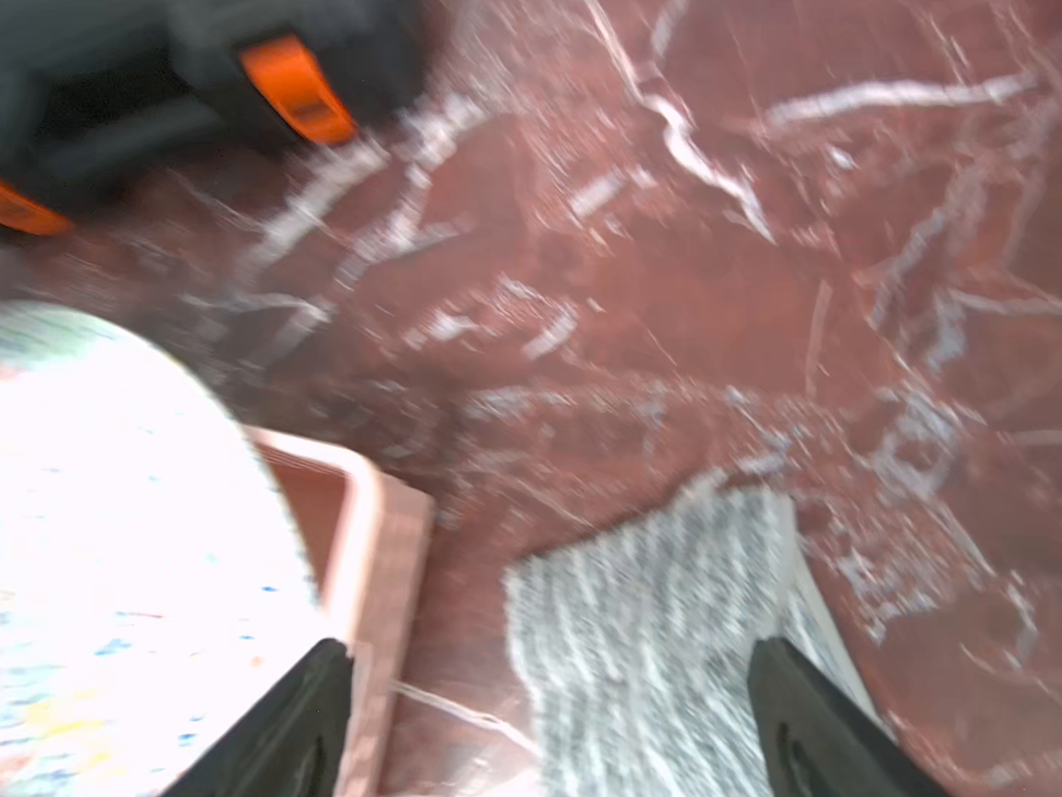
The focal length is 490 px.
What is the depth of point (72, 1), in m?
0.310
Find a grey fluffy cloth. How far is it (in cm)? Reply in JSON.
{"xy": [640, 615], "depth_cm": 19.8}
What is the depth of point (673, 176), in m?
0.286
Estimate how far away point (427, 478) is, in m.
0.264
